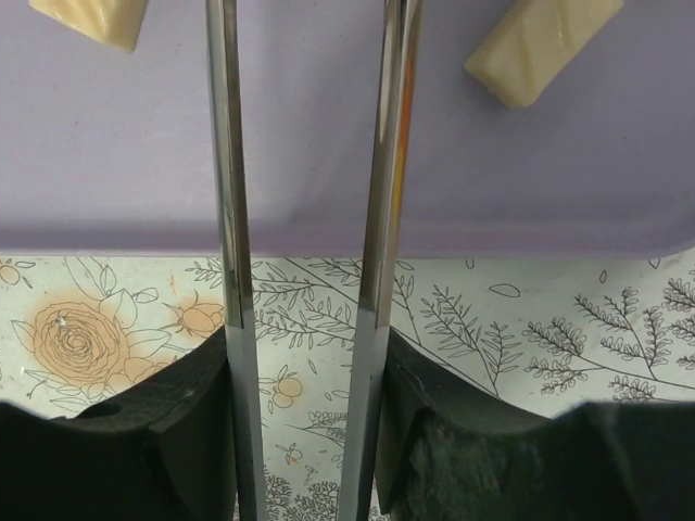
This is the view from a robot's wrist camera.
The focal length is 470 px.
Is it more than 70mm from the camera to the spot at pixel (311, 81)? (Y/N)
Y
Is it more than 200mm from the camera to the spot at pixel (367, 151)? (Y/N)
N
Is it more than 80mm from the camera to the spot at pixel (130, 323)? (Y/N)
Y
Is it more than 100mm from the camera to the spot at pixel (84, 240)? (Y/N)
Y
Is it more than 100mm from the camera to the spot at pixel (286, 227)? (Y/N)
Y
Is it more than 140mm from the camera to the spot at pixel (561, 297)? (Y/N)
Y
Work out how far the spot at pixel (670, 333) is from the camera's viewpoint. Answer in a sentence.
The spot at pixel (670, 333) sits about 182mm away.
